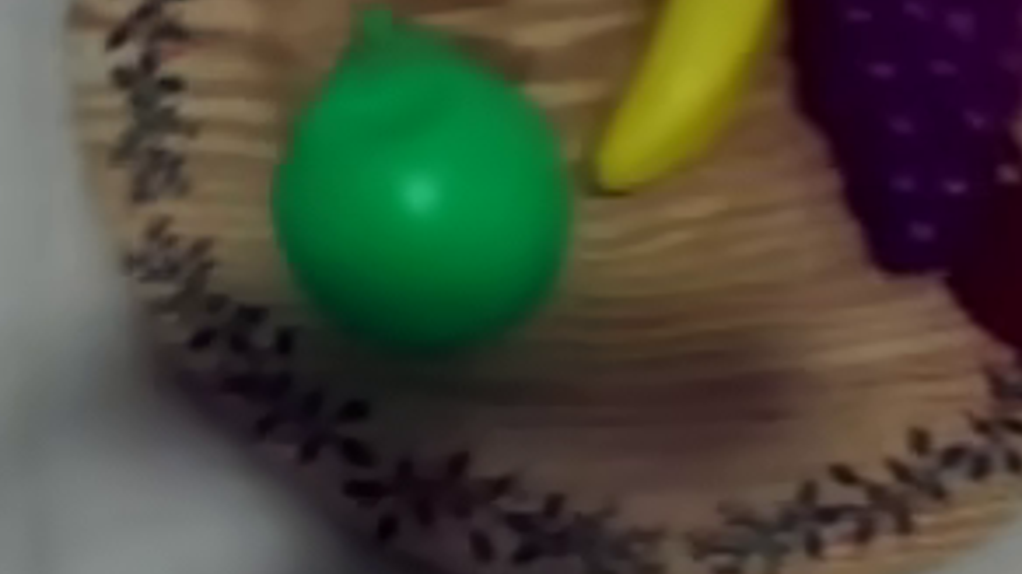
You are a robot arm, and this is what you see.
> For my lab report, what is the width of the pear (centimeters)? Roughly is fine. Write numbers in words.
Six centimetres
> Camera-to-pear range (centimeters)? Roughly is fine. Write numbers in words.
Twenty-six centimetres
